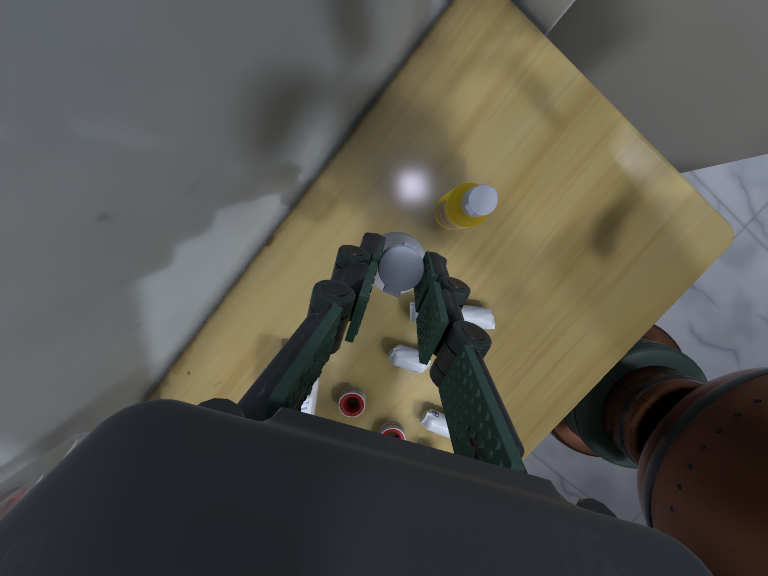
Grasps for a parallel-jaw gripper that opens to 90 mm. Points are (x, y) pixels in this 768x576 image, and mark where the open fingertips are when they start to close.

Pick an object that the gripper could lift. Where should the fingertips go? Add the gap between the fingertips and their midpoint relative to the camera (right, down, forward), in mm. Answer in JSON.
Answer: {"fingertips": [[458, 176], [477, 233]], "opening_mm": 55, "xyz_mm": [79, -77, 288]}

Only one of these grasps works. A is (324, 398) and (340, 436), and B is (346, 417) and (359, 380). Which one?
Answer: B

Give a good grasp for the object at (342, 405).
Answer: [[331, 396], [373, 401]]

